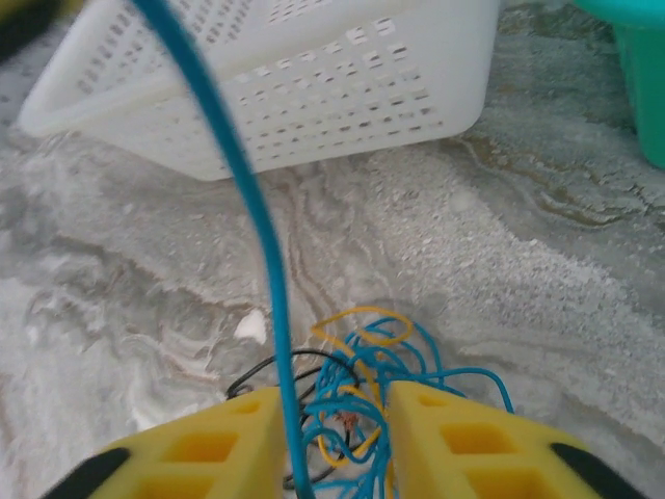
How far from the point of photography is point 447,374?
0.537 feet

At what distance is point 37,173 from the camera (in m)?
0.436

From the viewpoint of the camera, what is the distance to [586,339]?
0.150 metres

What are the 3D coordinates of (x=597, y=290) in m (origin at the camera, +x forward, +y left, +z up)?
(0.156, -0.102, -0.016)

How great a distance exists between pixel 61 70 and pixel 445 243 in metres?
0.237

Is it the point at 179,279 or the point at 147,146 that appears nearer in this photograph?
the point at 147,146

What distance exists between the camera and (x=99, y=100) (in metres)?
0.174

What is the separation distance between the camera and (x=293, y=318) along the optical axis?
0.210 meters

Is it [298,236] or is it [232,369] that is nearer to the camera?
[232,369]

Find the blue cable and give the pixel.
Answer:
[264, 224]

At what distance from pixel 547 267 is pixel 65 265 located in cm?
34.3

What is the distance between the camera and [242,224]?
0.259 metres

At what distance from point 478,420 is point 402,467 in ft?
0.060

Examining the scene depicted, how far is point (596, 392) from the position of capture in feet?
0.464

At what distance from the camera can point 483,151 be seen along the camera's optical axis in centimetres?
20.8

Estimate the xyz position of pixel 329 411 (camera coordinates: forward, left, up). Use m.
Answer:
(0.170, 0.002, -0.068)

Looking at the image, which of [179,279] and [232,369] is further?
[179,279]

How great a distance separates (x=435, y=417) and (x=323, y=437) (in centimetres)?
11.1
